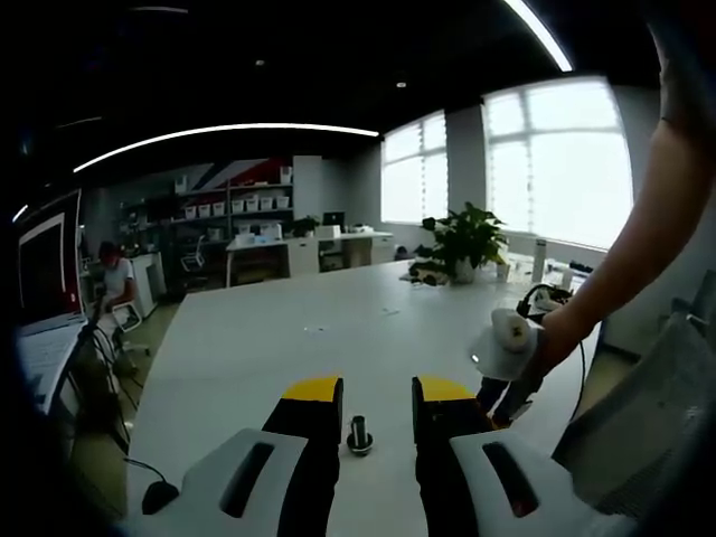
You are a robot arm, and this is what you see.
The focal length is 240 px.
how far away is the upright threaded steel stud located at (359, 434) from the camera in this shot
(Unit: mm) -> 253
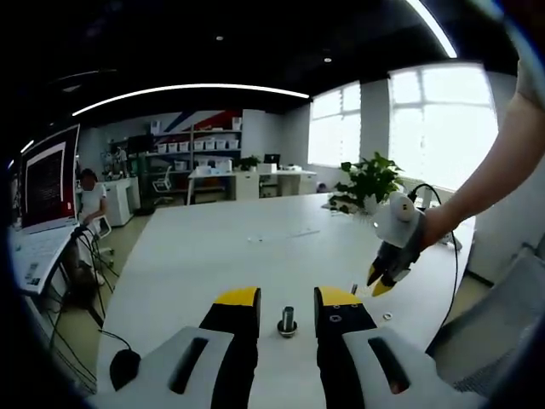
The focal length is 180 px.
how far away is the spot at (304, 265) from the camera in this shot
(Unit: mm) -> 498
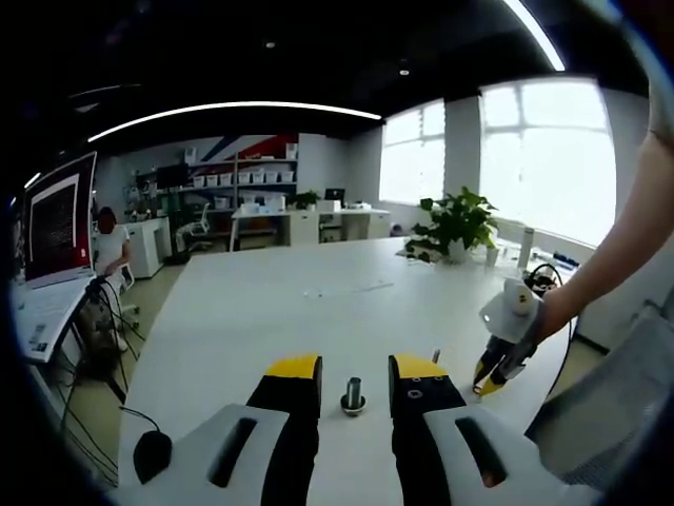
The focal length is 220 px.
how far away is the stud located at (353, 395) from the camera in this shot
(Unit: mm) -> 261
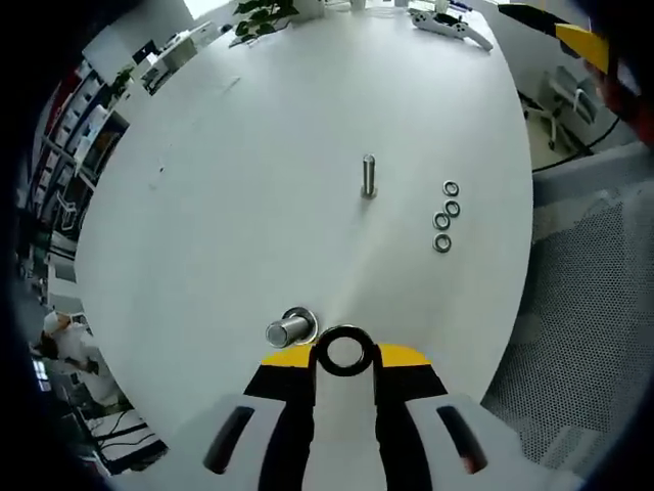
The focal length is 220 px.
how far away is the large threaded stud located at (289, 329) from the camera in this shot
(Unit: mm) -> 142
